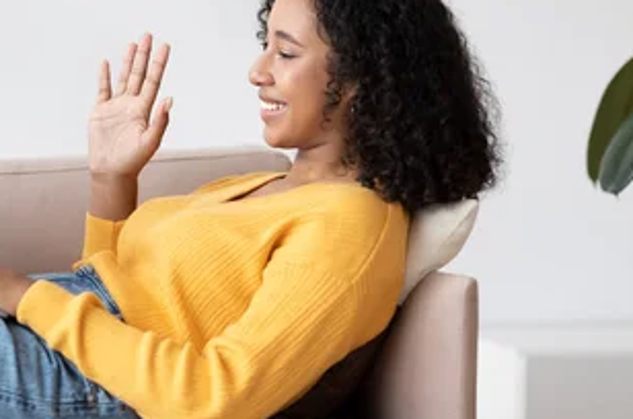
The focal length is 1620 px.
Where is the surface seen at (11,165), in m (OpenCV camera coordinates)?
(-0.47, -0.07, 2.48)

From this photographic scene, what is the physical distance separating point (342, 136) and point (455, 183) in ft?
0.55

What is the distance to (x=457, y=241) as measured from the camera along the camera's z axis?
2144mm

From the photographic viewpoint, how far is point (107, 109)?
7.74ft

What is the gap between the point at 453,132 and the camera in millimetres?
2163

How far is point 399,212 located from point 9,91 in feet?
4.82

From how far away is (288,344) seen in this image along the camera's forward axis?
191 cm

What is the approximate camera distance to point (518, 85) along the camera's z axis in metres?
3.67

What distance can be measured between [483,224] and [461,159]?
151 cm

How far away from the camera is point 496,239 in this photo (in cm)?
367

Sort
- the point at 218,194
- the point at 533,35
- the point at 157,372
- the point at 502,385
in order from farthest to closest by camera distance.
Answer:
the point at 533,35 → the point at 502,385 → the point at 218,194 → the point at 157,372

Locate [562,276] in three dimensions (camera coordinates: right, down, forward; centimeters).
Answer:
(55, 15, 372)

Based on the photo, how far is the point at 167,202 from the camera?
2328 millimetres

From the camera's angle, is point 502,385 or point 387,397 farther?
point 502,385

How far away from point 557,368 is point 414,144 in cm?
95

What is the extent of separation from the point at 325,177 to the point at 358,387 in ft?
0.96

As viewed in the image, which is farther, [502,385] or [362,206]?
[502,385]

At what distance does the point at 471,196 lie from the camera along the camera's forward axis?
2.19 metres

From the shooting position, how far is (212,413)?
1.91 metres

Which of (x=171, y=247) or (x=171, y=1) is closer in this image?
(x=171, y=247)

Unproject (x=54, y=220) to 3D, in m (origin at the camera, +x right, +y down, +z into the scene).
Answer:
(-0.40, 0.02, 2.47)

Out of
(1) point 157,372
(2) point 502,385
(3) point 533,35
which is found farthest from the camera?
(3) point 533,35
